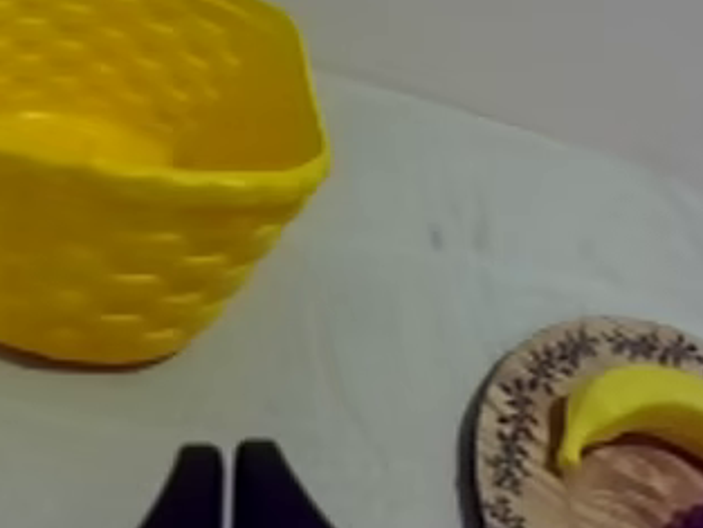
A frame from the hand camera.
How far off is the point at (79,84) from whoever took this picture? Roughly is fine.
50 cm

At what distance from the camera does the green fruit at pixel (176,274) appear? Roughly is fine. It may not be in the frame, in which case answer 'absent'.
absent

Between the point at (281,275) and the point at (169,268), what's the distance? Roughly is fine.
14 cm

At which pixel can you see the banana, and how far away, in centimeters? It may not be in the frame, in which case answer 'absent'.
(656,410), 45 cm

